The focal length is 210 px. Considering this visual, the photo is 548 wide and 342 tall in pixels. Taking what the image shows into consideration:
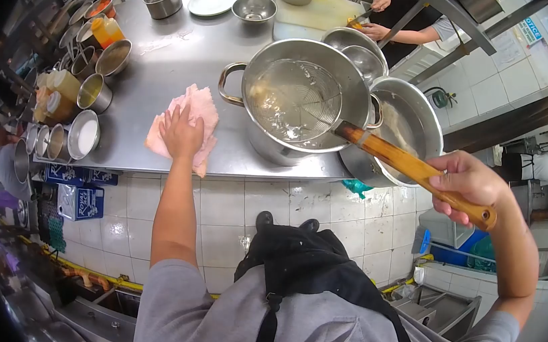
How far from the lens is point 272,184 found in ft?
4.58

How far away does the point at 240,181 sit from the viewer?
4.504ft

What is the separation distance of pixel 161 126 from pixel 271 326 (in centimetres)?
52.1

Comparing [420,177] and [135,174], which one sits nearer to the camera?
[420,177]

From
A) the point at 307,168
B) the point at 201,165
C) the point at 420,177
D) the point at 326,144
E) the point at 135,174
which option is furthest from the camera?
the point at 135,174

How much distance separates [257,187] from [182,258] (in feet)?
3.56

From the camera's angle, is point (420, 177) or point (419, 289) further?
point (419, 289)

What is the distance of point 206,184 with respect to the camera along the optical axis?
1.36 m

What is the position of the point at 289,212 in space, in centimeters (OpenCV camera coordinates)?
(10.6, 28.6, 139.8)

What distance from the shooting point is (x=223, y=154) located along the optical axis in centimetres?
54.6

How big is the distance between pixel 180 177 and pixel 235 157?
0.579ft

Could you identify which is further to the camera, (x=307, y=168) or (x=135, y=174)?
(x=135, y=174)

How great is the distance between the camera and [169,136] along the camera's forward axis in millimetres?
465

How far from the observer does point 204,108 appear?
21.31 inches

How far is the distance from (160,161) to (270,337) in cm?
56.3

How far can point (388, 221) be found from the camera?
5.011 ft

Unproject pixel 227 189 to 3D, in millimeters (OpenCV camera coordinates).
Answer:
(-314, 123, 1365)

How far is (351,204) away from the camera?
148.4 centimetres

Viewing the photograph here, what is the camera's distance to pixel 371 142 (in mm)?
299

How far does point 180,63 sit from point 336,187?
4.328 feet

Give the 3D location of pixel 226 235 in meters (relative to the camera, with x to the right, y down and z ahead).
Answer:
(-0.317, 0.432, 1.306)

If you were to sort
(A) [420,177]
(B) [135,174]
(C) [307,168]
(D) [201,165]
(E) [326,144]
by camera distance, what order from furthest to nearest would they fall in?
(B) [135,174]
(C) [307,168]
(D) [201,165]
(E) [326,144]
(A) [420,177]

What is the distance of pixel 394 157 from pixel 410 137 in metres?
0.39
